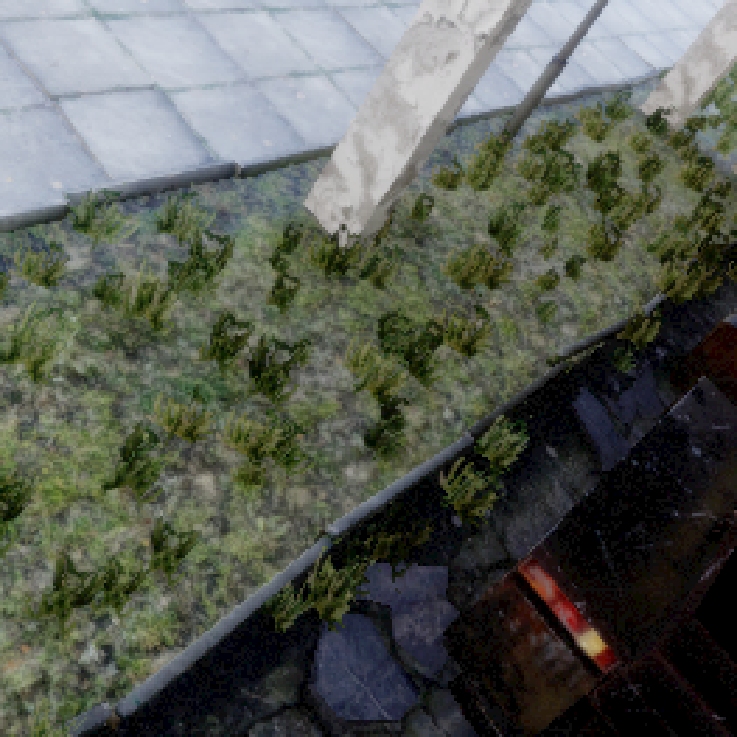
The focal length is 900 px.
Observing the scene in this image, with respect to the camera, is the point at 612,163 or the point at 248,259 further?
the point at 612,163

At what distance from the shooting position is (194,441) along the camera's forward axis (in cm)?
592

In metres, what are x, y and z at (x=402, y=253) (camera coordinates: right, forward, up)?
(0.32, 7.96, 1.05)

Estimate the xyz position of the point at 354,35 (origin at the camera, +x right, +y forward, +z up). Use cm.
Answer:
(-16, 992, 384)

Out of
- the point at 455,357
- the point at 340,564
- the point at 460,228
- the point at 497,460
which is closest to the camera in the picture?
the point at 340,564

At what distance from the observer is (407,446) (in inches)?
263

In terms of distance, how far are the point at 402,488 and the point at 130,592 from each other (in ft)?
5.94

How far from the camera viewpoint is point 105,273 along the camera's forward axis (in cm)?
642

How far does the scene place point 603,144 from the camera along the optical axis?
36.6ft

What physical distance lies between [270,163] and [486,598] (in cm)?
429

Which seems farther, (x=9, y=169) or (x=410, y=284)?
(x=410, y=284)

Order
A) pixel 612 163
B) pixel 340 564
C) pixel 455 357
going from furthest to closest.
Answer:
pixel 612 163 > pixel 455 357 > pixel 340 564

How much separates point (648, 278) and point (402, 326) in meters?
3.63

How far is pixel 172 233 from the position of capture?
271 inches

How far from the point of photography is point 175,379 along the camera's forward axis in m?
6.17

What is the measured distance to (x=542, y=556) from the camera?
15.2 feet

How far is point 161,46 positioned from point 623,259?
5232mm

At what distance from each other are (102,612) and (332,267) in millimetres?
3185

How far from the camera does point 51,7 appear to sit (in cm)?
784

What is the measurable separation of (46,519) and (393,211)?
378 cm

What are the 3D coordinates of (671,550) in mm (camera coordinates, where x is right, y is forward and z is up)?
(1717, 5086, -997)

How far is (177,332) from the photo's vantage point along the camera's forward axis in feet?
21.0

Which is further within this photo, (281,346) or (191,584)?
(281,346)
